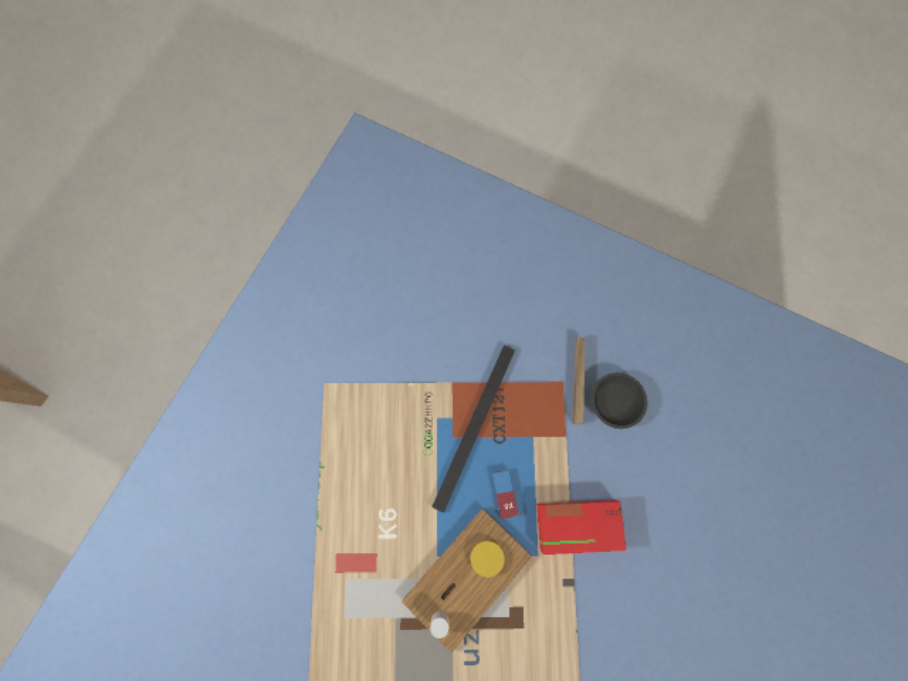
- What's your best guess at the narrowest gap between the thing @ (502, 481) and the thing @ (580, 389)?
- roughly 9.1 centimeters
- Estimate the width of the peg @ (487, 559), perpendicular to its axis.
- roughly 3.5 centimeters
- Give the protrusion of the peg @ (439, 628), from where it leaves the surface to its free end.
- roughly 2.4 centimeters
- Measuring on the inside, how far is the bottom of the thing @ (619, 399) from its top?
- roughly 1.1 centimeters
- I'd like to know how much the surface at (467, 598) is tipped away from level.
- roughly 0°
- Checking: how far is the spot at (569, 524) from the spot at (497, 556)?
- roughly 8.4 centimeters
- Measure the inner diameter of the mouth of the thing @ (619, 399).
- roughly 5.7 centimeters
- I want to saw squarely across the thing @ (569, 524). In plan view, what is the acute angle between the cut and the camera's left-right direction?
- roughly 87°
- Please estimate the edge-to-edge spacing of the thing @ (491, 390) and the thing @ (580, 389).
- roughly 7.1 centimeters
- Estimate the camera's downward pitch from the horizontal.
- roughly 77°
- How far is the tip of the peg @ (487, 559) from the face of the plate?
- roughly 0.9 centimeters
